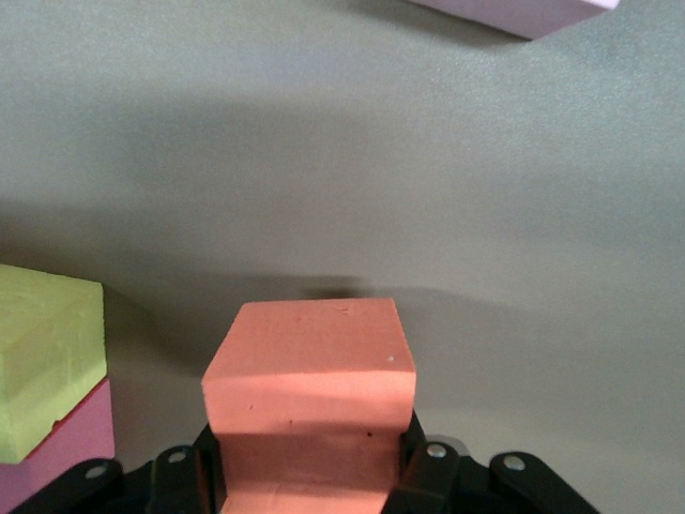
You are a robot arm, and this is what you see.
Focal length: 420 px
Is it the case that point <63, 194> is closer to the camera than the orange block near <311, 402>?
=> No.
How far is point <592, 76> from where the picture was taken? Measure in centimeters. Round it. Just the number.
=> 16
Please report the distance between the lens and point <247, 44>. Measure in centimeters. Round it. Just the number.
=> 17
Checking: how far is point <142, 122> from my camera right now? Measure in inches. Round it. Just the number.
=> 7
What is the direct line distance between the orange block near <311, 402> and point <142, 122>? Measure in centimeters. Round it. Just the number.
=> 14
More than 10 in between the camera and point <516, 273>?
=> No.
